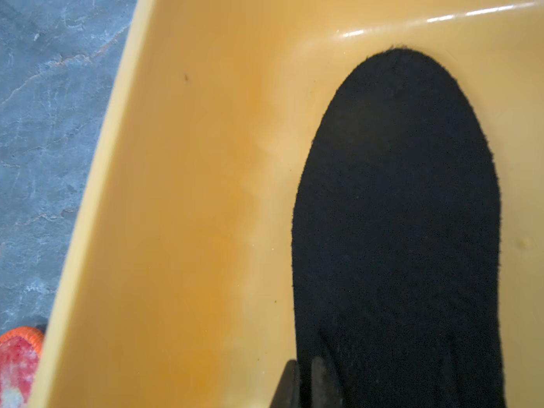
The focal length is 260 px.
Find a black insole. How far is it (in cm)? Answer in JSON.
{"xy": [399, 202], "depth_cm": 10.5}
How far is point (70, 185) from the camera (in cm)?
18.8
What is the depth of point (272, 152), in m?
0.12
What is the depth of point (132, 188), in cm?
7.5
